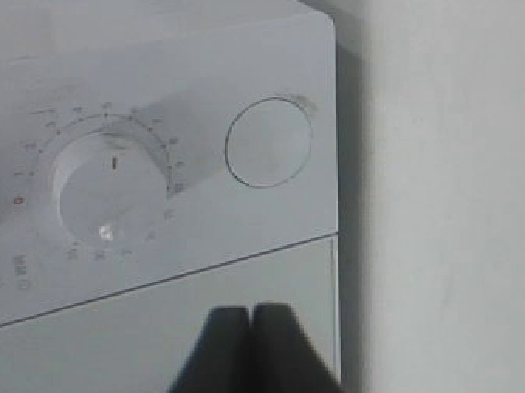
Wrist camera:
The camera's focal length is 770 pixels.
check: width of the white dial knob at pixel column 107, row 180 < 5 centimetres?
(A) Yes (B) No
A
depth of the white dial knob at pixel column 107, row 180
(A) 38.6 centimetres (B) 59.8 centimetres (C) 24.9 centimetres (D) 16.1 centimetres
C
